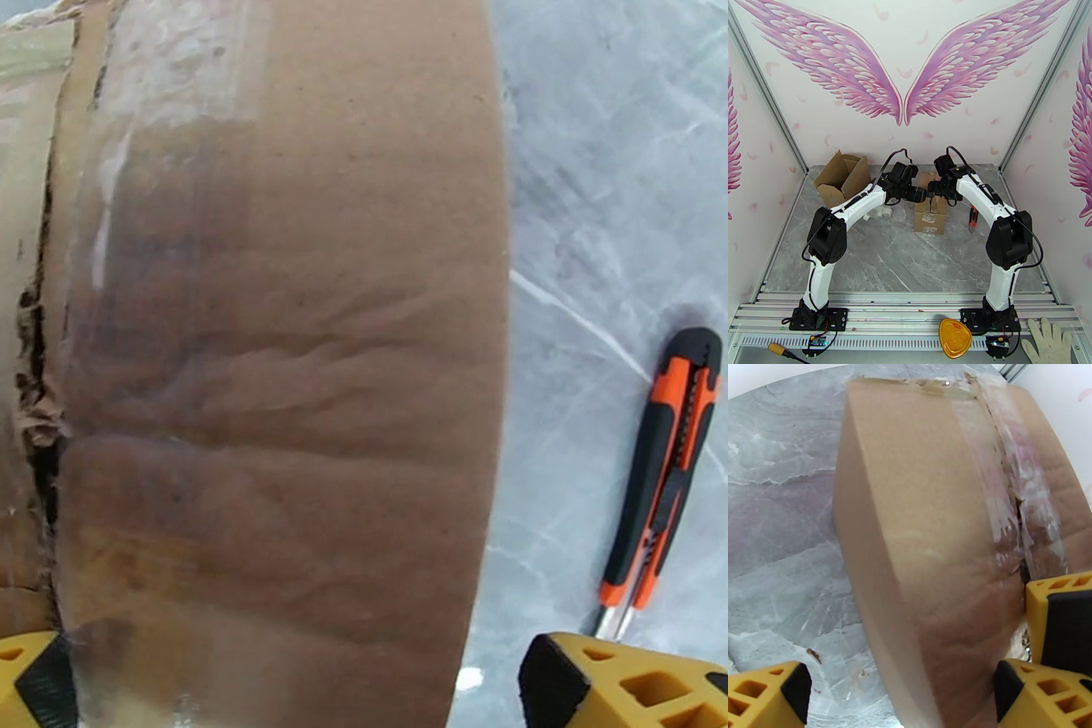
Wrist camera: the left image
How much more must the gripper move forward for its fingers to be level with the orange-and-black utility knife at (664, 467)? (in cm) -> In the pointing direction, the distance still to close between the jaws and the orange-and-black utility knife at (664, 467) is 11.5cm.
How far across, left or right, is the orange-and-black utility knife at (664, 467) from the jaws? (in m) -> The left/right displacement of the orange-and-black utility knife at (664, 467) relative to the tool tip is 0.168m right.
